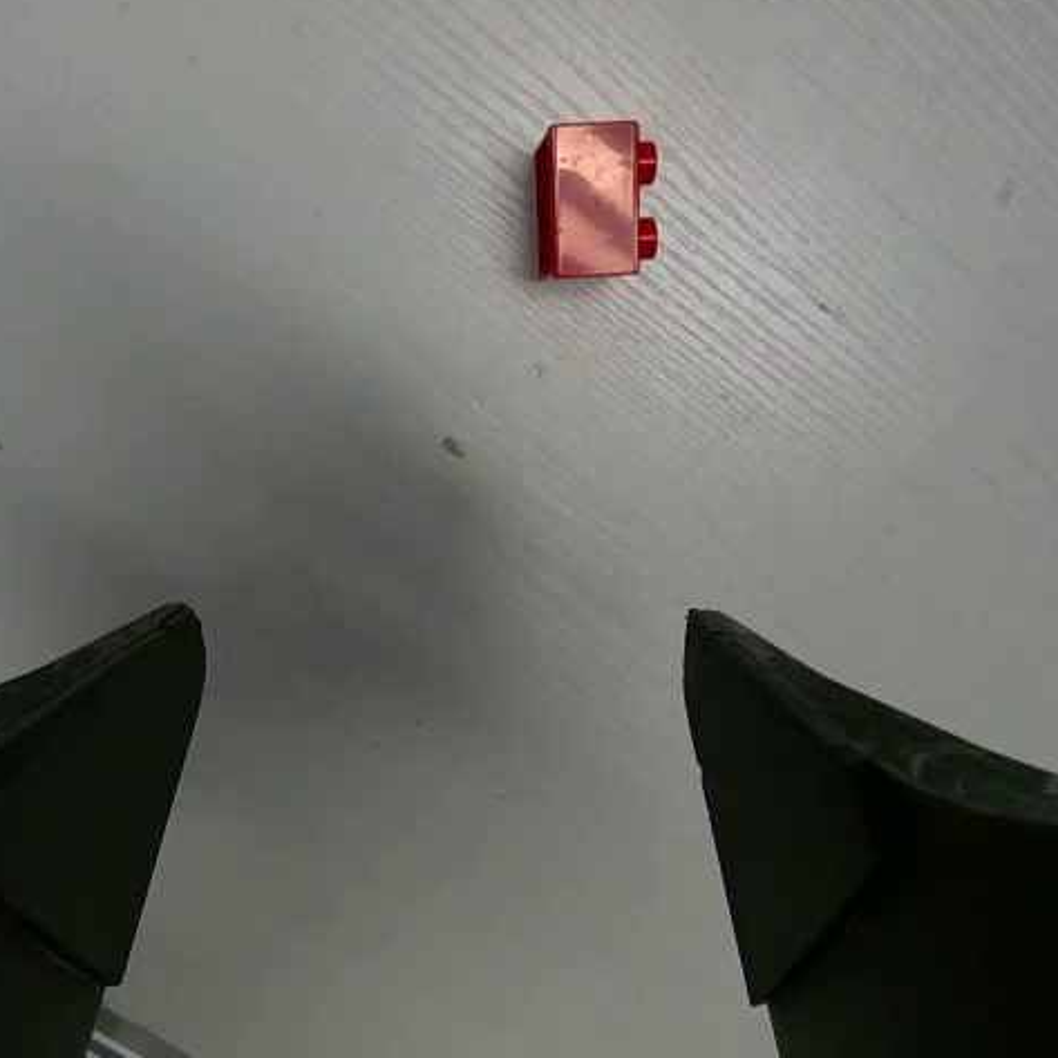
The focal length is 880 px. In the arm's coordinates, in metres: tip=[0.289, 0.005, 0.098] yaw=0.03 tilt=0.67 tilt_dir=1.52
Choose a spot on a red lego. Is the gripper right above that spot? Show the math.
Red lego: pixel (593, 164)
Where the gripper would land: (430, 522)
Gap right in the picture ~ 0.035 m
Gap up in the picture ~ 0.084 m
Picture right, in the arm's axes = (cos(yaw), sin(yaw)) = (cos(0.03), sin(0.03)) = (1.000, 0.030)
Picture up, in the arm's axes = (-sin(yaw), cos(yaw)) = (-0.030, 1.000)
Move = gap right * picture right + gap up * picture up = 0.035 * (1.000, 0.030) + 0.084 * (-0.030, 1.000) = (0.032, 0.085) m
Target = tip + move = (0.289, 0.005) + (0.032, 0.085) = (0.321, 0.090) m
Length of the move = sqrt(0.032**2 + 0.085**2) = 0.091 m
Lined up (within 0.02 m)? 0.091 >= 0.02, so no
